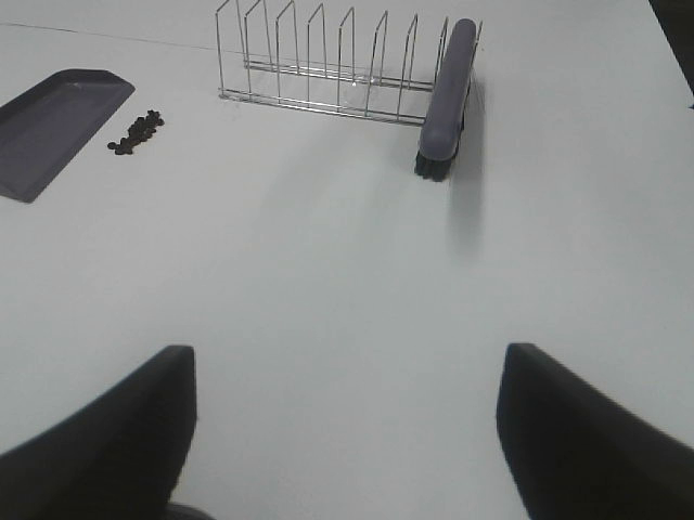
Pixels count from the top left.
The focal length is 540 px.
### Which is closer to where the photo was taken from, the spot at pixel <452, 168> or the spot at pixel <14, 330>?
the spot at pixel <14, 330>

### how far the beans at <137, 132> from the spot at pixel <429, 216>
around 33.4 centimetres

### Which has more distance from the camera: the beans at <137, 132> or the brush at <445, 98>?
the beans

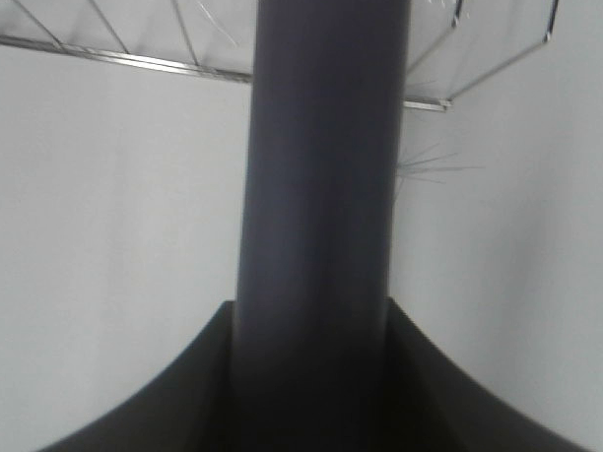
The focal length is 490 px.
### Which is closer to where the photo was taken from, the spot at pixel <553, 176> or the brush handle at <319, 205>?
the brush handle at <319, 205>

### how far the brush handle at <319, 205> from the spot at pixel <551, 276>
around 26.9 centimetres

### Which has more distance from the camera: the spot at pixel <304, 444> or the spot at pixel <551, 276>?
the spot at pixel <551, 276>

